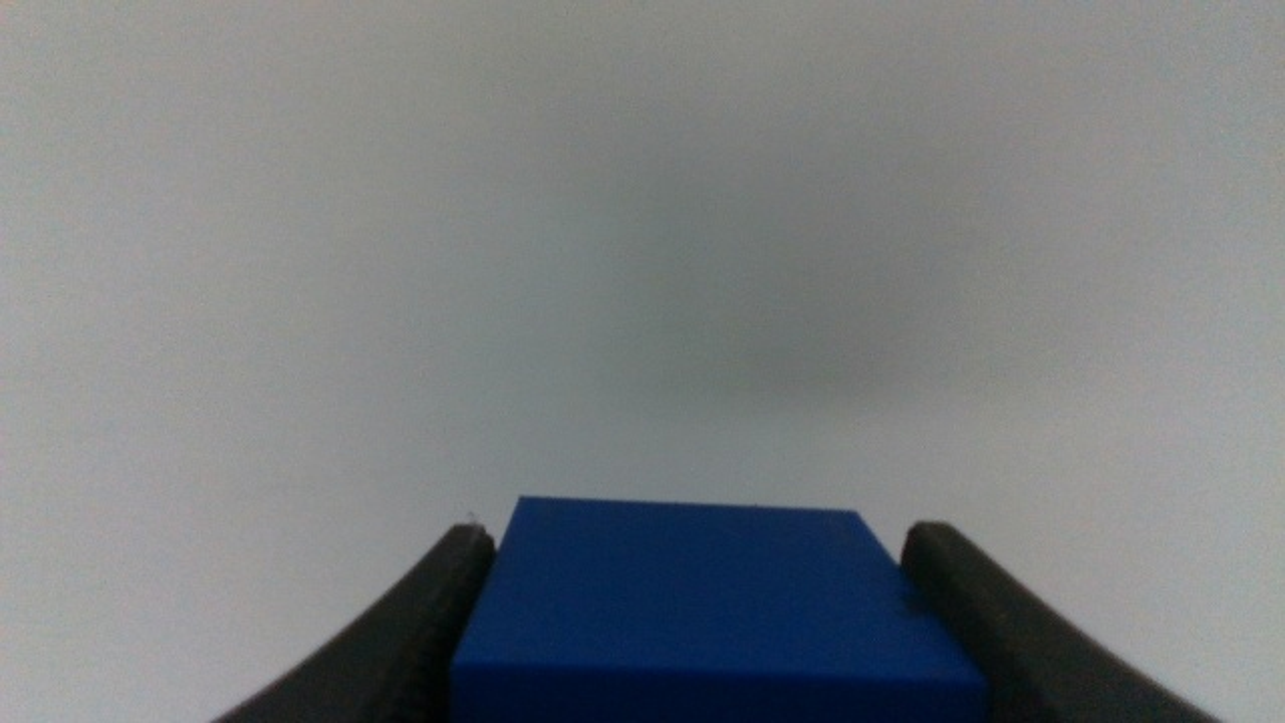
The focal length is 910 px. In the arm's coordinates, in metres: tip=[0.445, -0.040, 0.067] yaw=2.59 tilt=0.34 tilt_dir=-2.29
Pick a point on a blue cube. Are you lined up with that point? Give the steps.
Blue cube: pixel (703, 611)
Where the gripper would land: (685, 611)
Offset right in the picture ≈ 0.001 m
Offset up in the picture ≈ 0.004 m
Picture right, in the arm's axes = (cos(yaw), sin(yaw)) = (cos(2.59), sin(2.59)) = (-0.852, 0.524)
Picture up, in the arm's axes = (-sin(yaw), cos(yaw)) = (-0.524, -0.852)
Move = offset right × picture right + offset up × picture up = 0.001 × (-0.852, 0.524) + 0.004 × (-0.524, -0.852) = (-0.003, -0.003) m
Target = tip + move = (0.445, -0.040) + (-0.003, -0.003) = (0.442, -0.043) m
Length of the move = √((-0.003)² + (-0.003)²) = 0.004 m
Lined up (within 0.02 m)? 0.004 < 0.02, so yes
